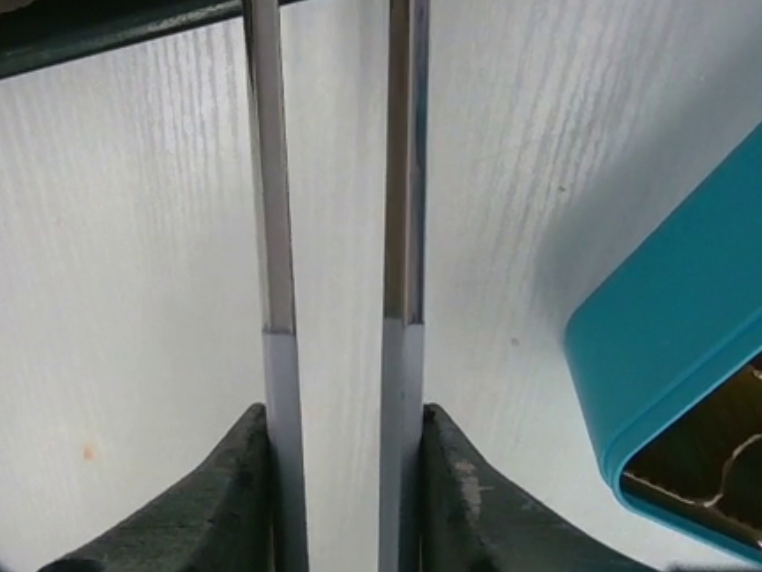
How far forward along the tool axis does the black tray at (110, 9) sit relative to the gripper's fingertips?
Answer:
3.1 inches
How far do I need to slide sideways to line up with the black tray at (110, 9)?
Answer:
left 2.1 inches
